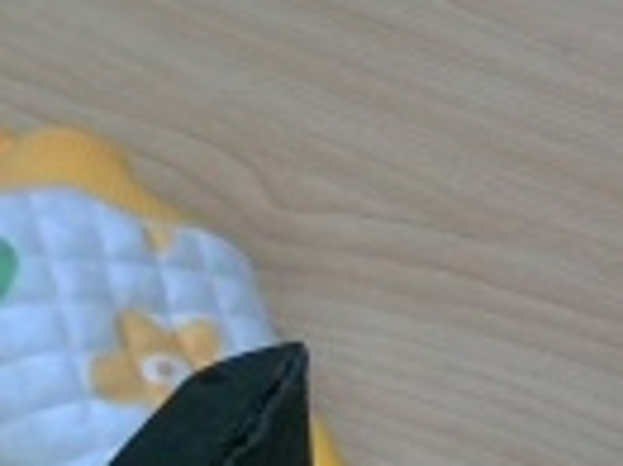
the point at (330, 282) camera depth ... 0.271 metres
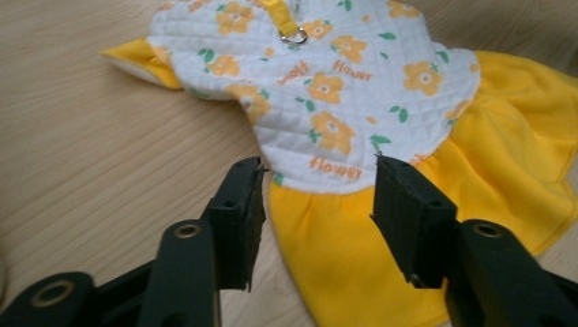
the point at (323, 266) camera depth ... 0.144 metres
